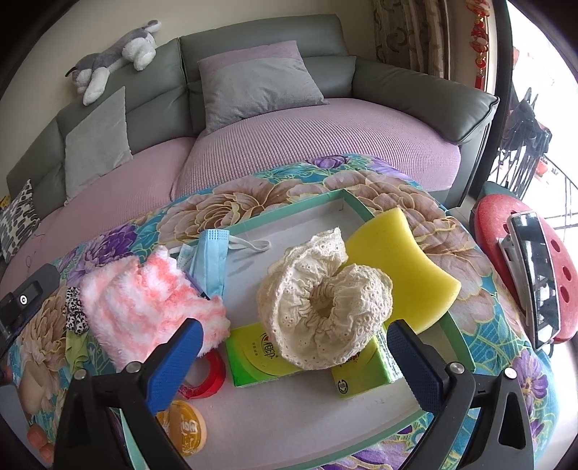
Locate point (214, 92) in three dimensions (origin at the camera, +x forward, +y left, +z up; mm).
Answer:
(556, 262, 542)

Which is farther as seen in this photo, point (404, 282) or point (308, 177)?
point (308, 177)

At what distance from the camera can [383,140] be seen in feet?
1.44

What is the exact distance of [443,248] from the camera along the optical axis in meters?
0.20

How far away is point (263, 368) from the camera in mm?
144

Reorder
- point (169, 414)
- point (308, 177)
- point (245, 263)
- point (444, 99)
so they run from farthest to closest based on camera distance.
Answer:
point (444, 99), point (308, 177), point (245, 263), point (169, 414)

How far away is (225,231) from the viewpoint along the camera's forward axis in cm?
21.6

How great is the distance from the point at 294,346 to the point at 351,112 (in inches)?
25.39

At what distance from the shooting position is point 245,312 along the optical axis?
199 mm

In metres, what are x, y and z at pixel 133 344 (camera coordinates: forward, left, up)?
(0.106, 0.101, -0.056)

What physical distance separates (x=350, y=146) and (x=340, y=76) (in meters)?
0.64

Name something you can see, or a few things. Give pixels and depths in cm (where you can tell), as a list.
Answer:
- shallow green-rimmed tray (289,213): 24.5 cm
- pink-and-white fuzzy cloth (144,303): 11.2 cm
- round orange packet (188,430): 11.9 cm
- cream lace scrunchie (325,300)
- yellow sponge (401,267): 14.5 cm
- green tissue pack (252,361): 14.7 cm

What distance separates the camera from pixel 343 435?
4.83 inches

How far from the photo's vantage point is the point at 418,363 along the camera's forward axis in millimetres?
72

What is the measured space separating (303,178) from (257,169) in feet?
0.40

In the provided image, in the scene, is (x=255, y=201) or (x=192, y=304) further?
(x=255, y=201)

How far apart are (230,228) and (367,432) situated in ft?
0.76

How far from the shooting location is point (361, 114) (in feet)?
1.74
